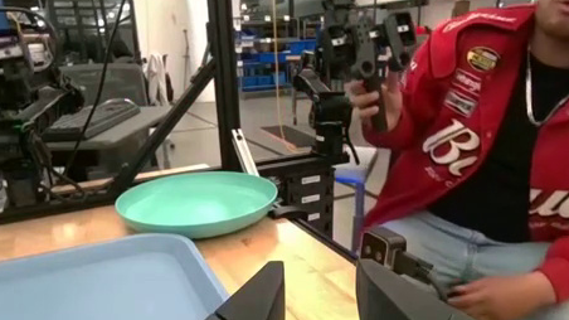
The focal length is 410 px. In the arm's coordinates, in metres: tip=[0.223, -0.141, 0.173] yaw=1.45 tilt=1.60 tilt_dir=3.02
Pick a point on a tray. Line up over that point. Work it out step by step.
Tray: at (63, 304)
Going straight down, the gripper lands: below the image
Gap right in the image ≈ -0.241 m
Gap up in the image ≈ 0.274 m
Image right, in the arm's axes = (cos(yaw), sin(yaw)) = (cos(1.45), sin(1.45)) = (0.121, 0.993)
Image up, in the arm's axes = (-sin(yaw), cos(yaw)) = (-0.993, 0.121)
Move = gap right × image right + gap up × image up = -0.241 × (0.121, 0.993) + 0.274 × (-0.993, 0.121) = (-0.301, -0.206) m
New position = tip + move = (0.223, -0.141) + (-0.301, -0.206) = (-0.078, -0.347) m
Distance to move = √((-0.301)² + (-0.206)²) = 0.365 m
Lined up before the move (within 0.02 m)? 0.365 ≥ 0.02, so no
